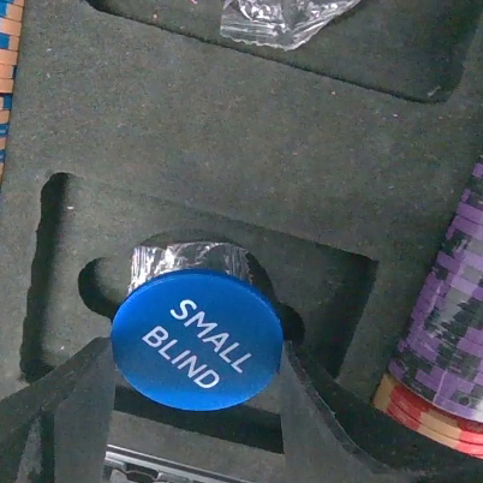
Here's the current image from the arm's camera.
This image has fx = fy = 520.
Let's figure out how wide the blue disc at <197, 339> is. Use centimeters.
That'd be about 5 centimeters.

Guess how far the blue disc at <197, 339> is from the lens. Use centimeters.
I'd say 14 centimeters.

